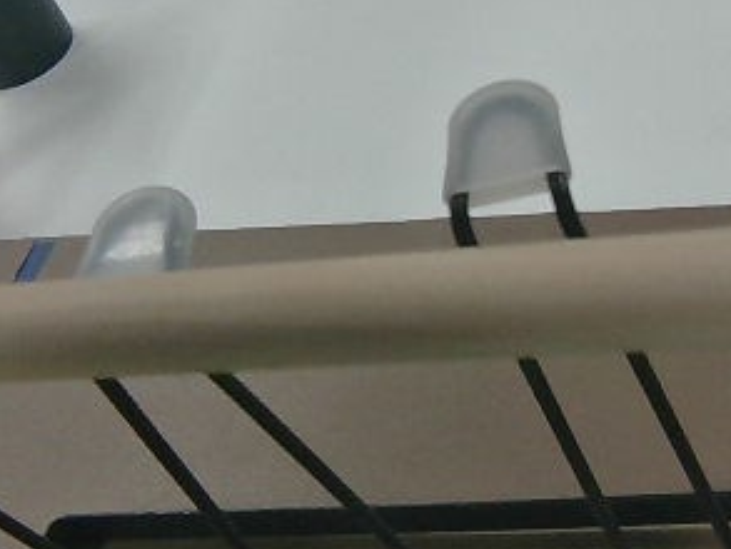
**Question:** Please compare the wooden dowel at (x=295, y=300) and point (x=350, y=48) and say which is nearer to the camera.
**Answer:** the wooden dowel at (x=295, y=300)

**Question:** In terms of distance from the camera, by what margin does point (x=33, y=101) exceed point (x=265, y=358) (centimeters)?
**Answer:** approx. 60.4 centimetres

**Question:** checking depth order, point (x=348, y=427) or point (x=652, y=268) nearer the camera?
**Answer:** point (x=652, y=268)

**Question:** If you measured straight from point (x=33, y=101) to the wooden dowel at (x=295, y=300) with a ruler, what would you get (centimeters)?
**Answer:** approx. 65.3 centimetres

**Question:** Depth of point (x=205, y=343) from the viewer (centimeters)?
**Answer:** approx. 15.6 centimetres

